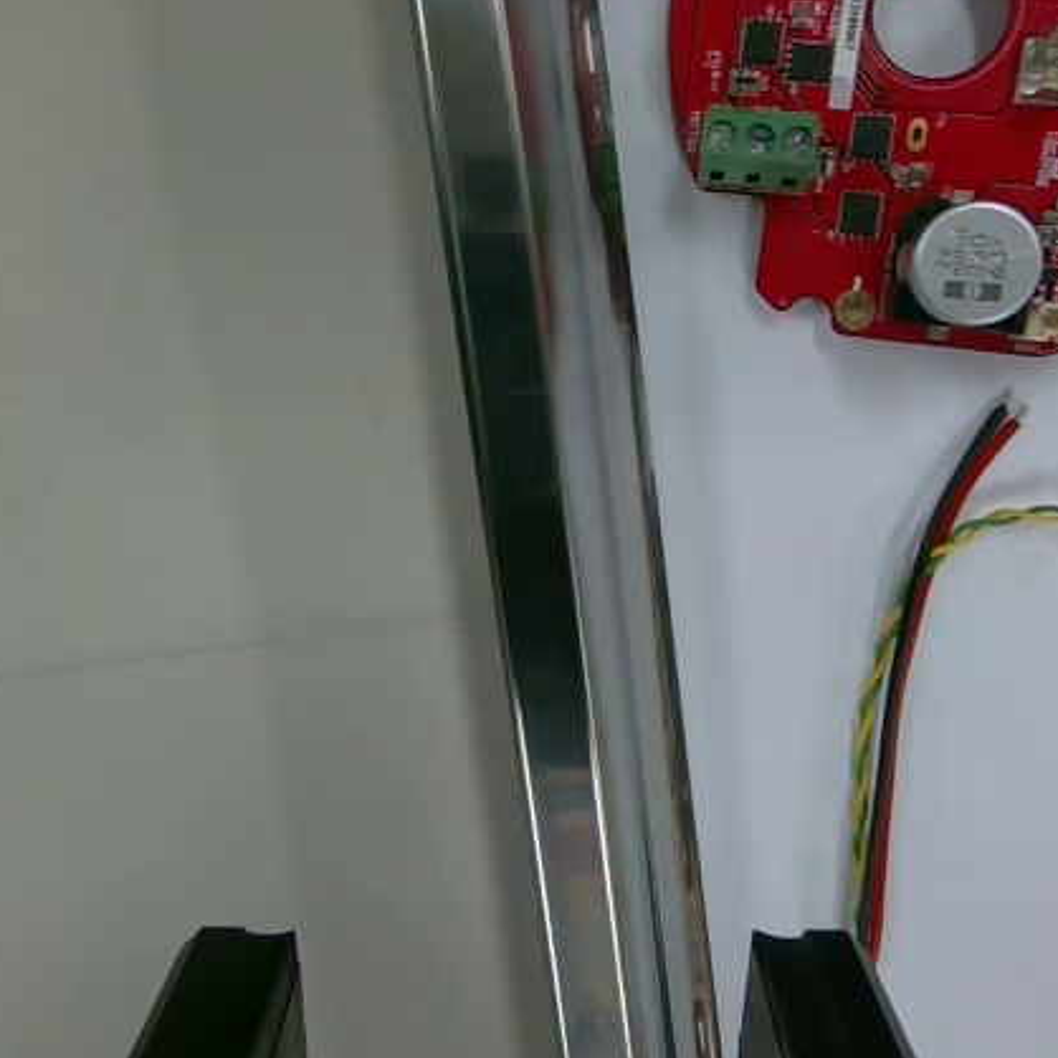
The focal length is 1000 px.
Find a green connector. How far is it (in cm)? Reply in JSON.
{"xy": [765, 153], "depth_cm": 13.8}
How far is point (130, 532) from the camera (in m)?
0.167
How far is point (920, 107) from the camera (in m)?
0.140
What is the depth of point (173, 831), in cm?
17.8
